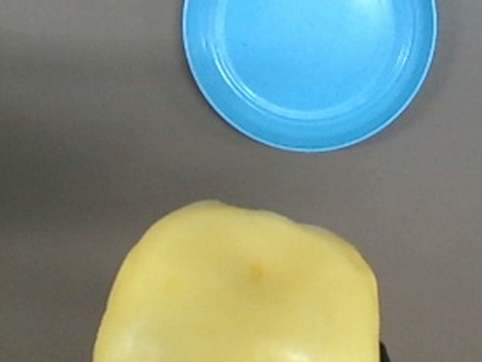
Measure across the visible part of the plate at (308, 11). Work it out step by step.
Actual span ≈ 19.8 cm
Opposite edges: (183, 23), (435, 23)
Span in the image = 435 − 183 = 252 px
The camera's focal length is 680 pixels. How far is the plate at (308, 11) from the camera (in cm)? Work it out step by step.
Depth = focal length × actual span ÷ span in the image = 680 × 19.8 ÷ 252 = 53.4 cm
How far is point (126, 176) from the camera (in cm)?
57.9
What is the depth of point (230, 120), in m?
0.546
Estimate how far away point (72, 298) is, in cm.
60.6
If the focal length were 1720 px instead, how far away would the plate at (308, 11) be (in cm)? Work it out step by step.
Depth = focal length × actual span ÷ span in the image = 1720 × 19.8 ÷ 252 = 135.1 cm
